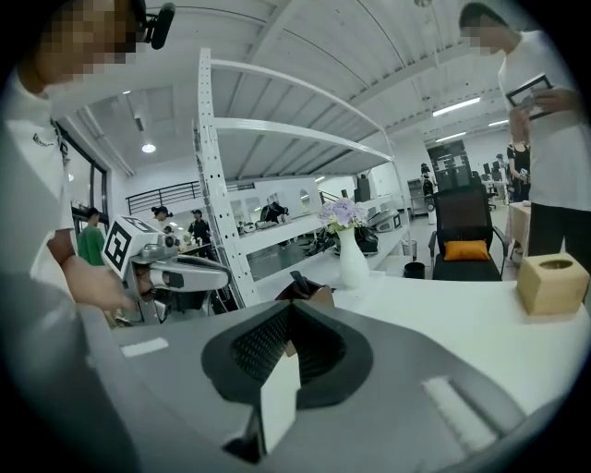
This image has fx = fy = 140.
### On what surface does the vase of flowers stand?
A white tabletop

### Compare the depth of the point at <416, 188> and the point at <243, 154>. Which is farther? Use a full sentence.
Looking at the point at <416, 188> and the point at <243, 154>, the one further back is the point at <416, 188>.

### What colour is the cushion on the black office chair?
The cushion is orange.

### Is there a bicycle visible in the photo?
No, there is not.

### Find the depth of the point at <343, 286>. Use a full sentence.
Relative to the camera, the point at <343, 286> sits at a depth of 46.3 centimeters.

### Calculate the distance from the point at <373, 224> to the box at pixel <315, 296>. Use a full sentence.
The 3D distance between the point at <373, 224> and the box at pixel <315, 296> comes to 157.0 centimeters.

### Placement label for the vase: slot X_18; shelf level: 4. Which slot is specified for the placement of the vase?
The specified slot for the vase is X_18.

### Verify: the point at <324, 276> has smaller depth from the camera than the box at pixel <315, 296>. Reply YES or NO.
NO

